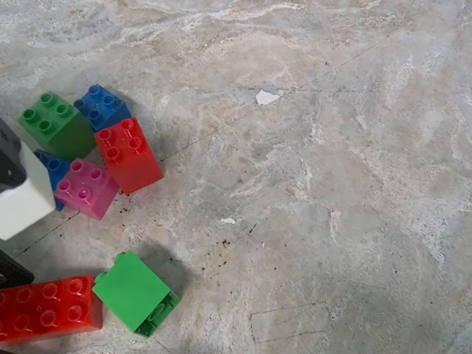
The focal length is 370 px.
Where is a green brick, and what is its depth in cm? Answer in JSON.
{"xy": [53, 121], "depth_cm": 26.7}
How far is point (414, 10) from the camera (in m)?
0.38
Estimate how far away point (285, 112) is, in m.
0.33
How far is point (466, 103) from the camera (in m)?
0.34
